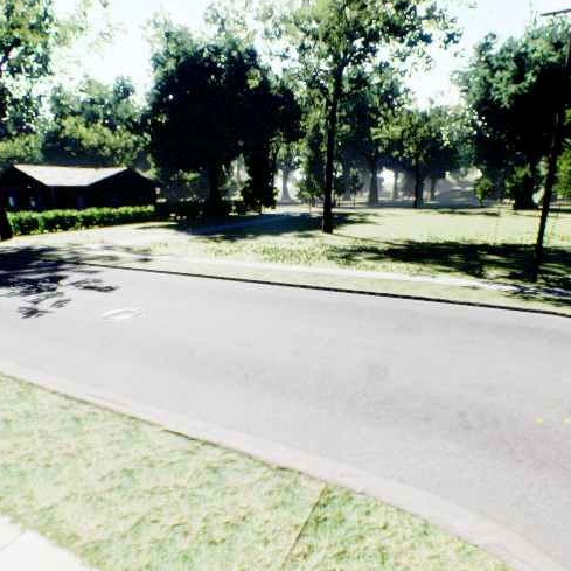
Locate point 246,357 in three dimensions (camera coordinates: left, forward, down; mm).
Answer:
(831, 8178, 1602)

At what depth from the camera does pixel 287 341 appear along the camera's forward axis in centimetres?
901

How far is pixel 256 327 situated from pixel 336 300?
11.4 ft

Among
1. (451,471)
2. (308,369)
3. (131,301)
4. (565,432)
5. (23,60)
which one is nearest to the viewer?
(451,471)

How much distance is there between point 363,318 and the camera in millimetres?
10528

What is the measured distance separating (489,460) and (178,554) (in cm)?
395

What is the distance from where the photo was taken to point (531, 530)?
3.73 m

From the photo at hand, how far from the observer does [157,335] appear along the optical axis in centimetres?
964

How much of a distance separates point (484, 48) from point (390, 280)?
68789mm

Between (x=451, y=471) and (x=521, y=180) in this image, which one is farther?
(x=521, y=180)

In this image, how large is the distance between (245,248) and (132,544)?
70.5 feet

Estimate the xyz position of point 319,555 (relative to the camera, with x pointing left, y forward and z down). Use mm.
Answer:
(-332, 3507, 2618)

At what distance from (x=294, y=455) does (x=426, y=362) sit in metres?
3.92

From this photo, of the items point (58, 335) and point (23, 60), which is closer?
point (58, 335)

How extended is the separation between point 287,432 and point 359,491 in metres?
1.56

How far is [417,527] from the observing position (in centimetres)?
375

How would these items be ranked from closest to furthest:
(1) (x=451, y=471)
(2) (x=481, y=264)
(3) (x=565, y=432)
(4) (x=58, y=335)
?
(1) (x=451, y=471)
(3) (x=565, y=432)
(4) (x=58, y=335)
(2) (x=481, y=264)

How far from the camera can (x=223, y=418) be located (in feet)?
19.7

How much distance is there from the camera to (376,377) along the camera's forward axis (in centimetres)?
711

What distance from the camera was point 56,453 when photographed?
16.8ft

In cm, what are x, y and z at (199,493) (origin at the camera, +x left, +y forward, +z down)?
(101, 434, 245)

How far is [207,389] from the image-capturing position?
6.92m

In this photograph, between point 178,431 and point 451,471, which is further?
point 178,431
